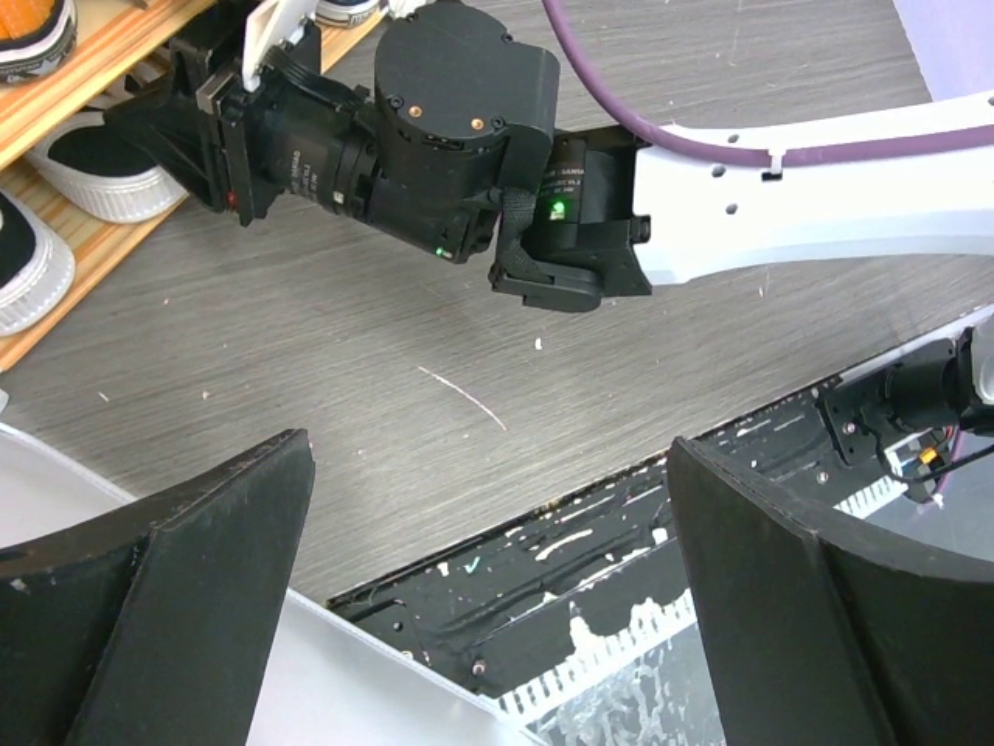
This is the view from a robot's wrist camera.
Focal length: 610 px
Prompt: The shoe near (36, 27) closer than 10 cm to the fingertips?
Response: no

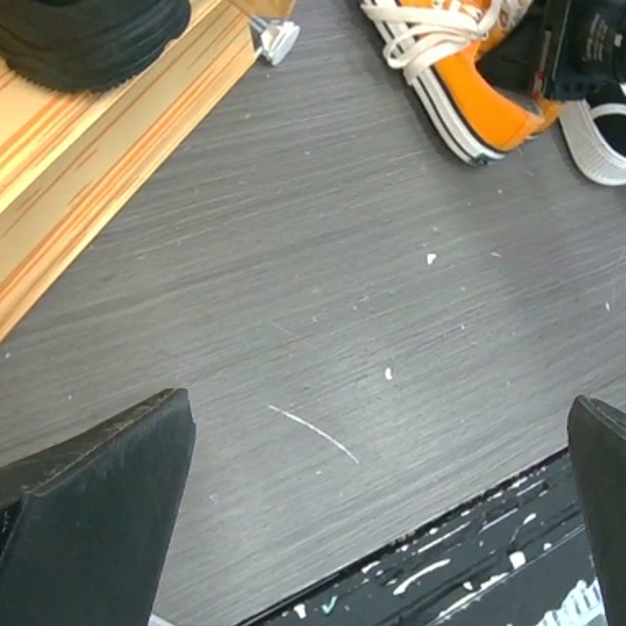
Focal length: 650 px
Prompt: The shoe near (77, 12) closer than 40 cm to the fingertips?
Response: yes

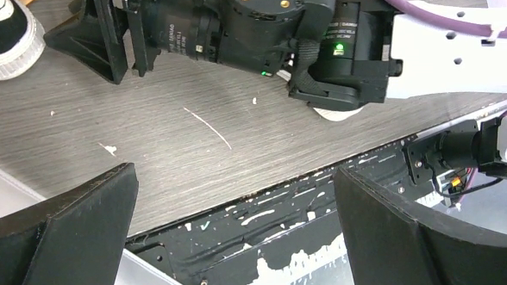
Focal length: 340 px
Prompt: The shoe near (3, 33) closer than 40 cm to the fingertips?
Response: yes

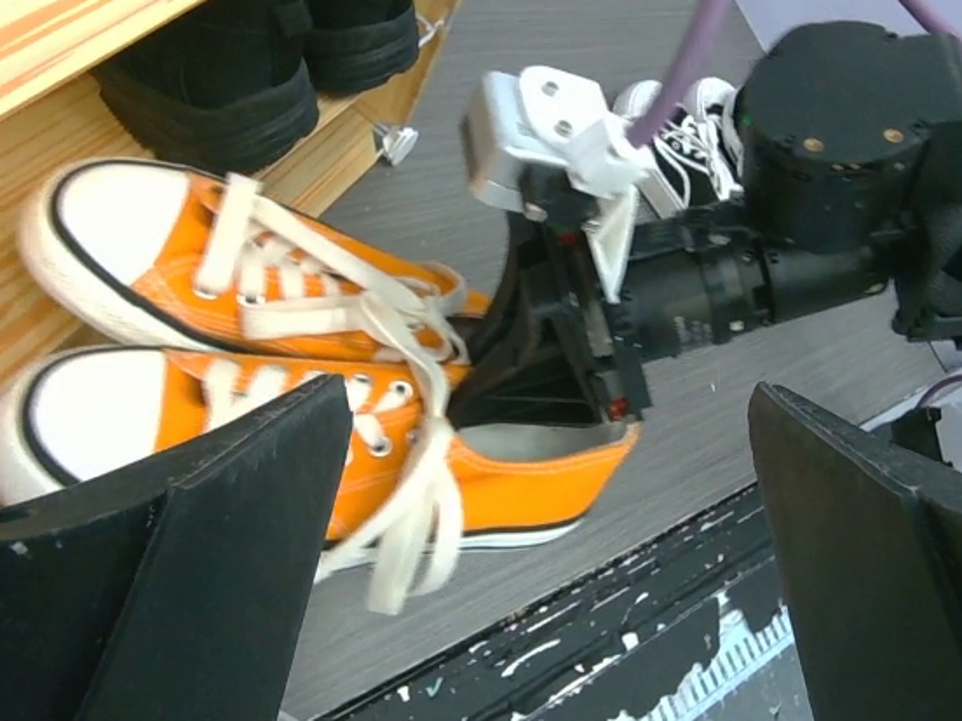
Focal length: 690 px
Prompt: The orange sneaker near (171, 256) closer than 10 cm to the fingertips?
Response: no

